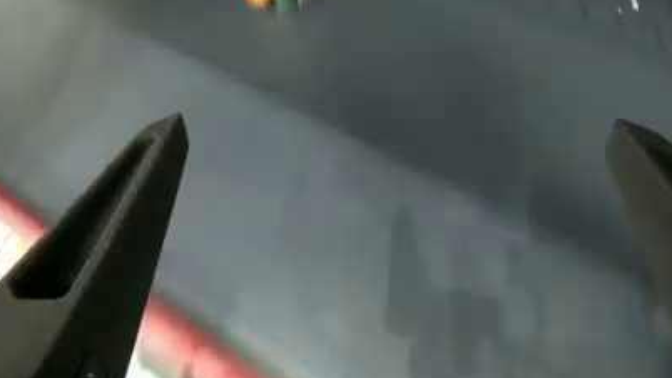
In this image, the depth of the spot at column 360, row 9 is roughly 0.410 m.
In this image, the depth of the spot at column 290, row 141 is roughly 0.367 m.
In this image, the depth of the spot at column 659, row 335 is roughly 0.287 m.
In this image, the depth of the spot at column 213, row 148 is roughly 0.373 m.
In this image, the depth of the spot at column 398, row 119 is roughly 0.364 m.
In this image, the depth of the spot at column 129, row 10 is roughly 0.440 m.
